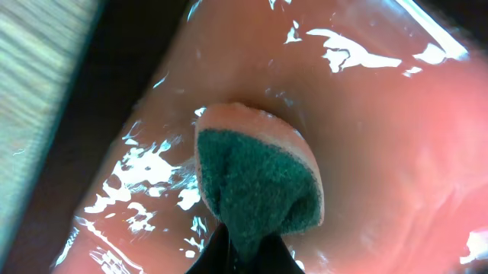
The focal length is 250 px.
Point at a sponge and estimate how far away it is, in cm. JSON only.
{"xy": [260, 183], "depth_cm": 7.8}
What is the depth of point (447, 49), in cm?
8.6
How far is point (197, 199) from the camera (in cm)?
11.4
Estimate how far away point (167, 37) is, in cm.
9.0
